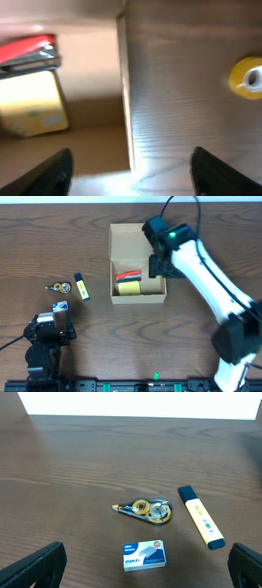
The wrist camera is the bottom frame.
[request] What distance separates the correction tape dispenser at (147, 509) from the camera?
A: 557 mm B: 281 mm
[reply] B
